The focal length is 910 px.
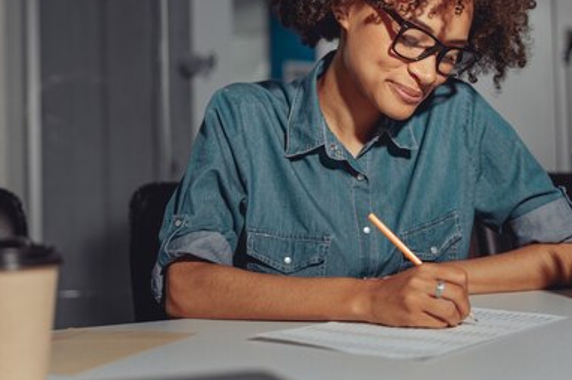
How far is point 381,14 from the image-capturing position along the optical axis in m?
1.41

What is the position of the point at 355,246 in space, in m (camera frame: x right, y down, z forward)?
(0.11, 0.09, 1.46)

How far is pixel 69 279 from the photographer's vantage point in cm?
310

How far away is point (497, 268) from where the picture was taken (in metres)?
1.33

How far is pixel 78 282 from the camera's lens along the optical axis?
10.2 ft

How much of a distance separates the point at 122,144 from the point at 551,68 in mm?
2130

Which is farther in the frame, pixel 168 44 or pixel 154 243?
pixel 168 44

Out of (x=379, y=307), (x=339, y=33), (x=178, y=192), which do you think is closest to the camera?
(x=379, y=307)

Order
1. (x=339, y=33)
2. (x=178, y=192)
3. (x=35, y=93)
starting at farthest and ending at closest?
(x=35, y=93) → (x=339, y=33) → (x=178, y=192)

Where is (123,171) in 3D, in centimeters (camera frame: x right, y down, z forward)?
(-57, -7, 323)

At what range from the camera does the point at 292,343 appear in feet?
3.13

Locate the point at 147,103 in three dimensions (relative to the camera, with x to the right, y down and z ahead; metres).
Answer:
(-0.49, -0.31, 3.26)

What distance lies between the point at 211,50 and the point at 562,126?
180 centimetres

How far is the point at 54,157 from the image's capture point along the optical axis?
10.1 ft

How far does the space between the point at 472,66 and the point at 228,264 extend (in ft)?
2.05

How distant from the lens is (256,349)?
0.94 metres

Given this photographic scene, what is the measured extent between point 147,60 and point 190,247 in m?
2.06

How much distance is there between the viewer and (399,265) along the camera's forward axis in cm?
149

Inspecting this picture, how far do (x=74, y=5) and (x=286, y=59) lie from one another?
5661mm

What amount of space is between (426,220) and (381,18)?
0.34 meters

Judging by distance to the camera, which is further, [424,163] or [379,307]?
[424,163]

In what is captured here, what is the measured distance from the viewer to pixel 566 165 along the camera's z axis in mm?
4237

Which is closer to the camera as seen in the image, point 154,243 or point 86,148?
point 154,243
